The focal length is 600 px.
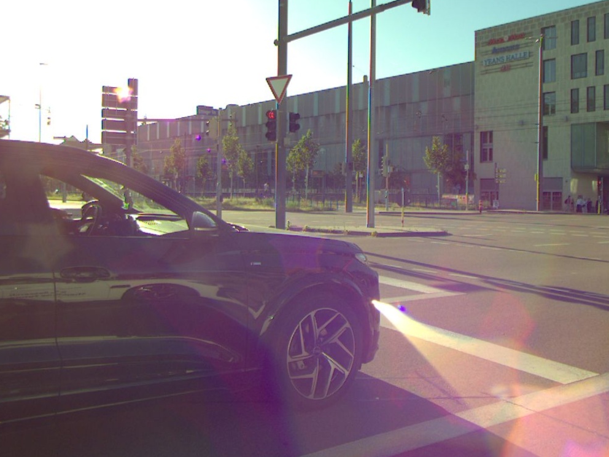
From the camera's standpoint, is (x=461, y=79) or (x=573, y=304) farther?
(x=461, y=79)

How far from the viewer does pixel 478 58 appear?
243 ft

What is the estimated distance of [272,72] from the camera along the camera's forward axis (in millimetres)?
16101

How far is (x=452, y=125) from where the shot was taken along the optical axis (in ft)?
255

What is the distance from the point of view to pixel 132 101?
32.2m

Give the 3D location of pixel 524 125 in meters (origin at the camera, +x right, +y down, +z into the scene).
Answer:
(24.78, -11.33, 70.36)

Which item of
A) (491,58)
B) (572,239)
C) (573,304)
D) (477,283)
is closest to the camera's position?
(573,304)

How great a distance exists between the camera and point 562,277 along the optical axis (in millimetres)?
9942

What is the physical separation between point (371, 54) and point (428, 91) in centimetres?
6320

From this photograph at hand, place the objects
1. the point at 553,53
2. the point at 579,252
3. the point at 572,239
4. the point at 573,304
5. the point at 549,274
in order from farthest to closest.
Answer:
the point at 553,53
the point at 572,239
the point at 579,252
the point at 549,274
the point at 573,304

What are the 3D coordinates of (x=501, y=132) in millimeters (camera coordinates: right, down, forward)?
(22949, -10962, 72409)

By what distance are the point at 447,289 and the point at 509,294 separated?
0.78 m

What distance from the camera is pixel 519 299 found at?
315 inches

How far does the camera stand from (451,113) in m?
77.9

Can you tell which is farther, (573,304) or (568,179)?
(568,179)

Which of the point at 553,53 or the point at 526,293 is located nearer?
the point at 526,293

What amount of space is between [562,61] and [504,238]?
189 ft

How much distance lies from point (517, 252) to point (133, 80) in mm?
24993

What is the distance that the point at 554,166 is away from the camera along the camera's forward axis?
67985 mm

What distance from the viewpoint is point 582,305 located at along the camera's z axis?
25.4 ft

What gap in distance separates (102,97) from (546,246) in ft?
80.1

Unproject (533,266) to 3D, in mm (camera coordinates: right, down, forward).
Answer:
(4017, 610, 11166)

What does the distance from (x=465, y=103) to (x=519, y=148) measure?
365 inches
